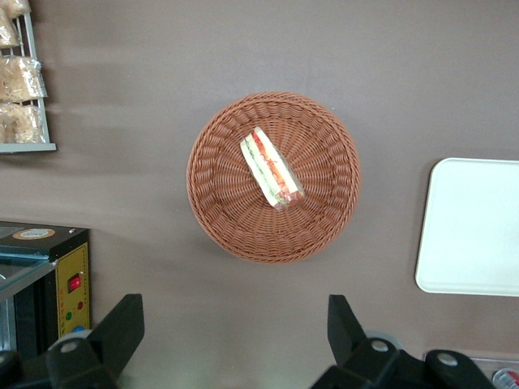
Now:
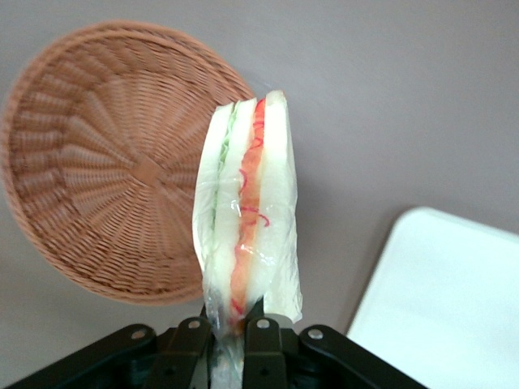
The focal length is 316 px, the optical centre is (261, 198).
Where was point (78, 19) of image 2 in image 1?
[210, 99]
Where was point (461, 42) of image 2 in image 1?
[443, 54]
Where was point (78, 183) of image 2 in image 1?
[227, 198]
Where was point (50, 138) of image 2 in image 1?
[208, 174]
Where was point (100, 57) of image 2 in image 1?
[236, 117]
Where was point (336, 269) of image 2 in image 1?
[401, 212]
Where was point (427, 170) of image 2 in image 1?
[443, 134]
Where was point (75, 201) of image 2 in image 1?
[226, 210]
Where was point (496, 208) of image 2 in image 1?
[493, 147]
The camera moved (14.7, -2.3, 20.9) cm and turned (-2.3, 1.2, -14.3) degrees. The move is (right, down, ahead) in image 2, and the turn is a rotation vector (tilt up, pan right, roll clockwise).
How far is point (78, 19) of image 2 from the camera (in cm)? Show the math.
In image 1: (210, 99)
Lens distortion: small
Without the rotation = (210, 99) rotated by (2.3, -1.2, 14.3) degrees = (231, 74)
Shift in x = 231 - 78 = 153 px
Pixels from centre = 231 - 261 = -30 px
Depth = (focal length * move right - pixels from centre * move ahead) / shift = (316 * 14.7 - (-30) * 20.9) / 153 = (4645.2 - (-627)) / 153 = 5272.2 / 153 = 34.5 cm
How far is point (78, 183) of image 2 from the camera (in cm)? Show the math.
In image 1: (227, 198)
Lens distortion: small
Without the rotation = (227, 198) rotated by (2.3, -1.2, 14.3) degrees = (223, 176)
Shift in x = 223 - 78 = 145 px
Pixels from centre = 223 - 261 = -38 px
Depth = (focal length * move right - pixels from centre * move ahead) / shift = (316 * 14.7 - (-38) * 20.9) / 145 = (4645.2 - (-794.2)) / 145 = 5439.4 / 145 = 37.5 cm
